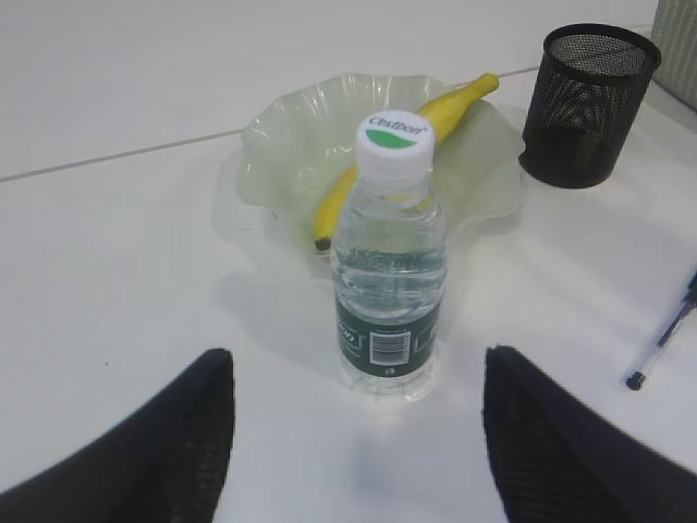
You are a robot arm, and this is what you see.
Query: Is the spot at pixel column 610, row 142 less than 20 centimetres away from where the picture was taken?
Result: Nope.
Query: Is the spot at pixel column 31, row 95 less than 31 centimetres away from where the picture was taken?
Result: Nope.
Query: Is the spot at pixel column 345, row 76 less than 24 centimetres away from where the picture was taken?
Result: Nope.
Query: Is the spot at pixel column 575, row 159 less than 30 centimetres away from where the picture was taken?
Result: Nope.
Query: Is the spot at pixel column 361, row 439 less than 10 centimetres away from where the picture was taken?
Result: Nope.
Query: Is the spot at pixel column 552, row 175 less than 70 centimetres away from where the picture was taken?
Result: Yep.
